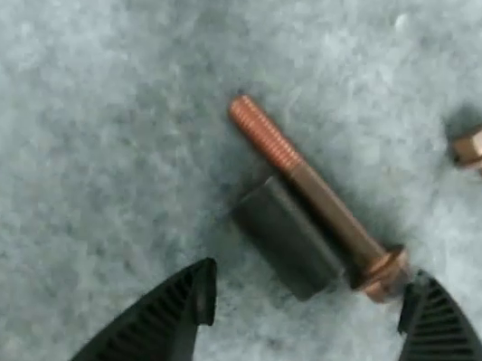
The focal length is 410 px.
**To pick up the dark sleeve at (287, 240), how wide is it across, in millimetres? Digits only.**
19

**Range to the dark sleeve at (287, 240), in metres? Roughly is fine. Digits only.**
0.11

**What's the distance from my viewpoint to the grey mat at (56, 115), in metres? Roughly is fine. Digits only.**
0.12

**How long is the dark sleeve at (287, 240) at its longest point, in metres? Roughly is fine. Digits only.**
0.03

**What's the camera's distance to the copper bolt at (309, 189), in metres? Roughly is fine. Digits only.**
0.12

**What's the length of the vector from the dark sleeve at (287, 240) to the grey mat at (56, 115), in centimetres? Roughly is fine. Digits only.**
8

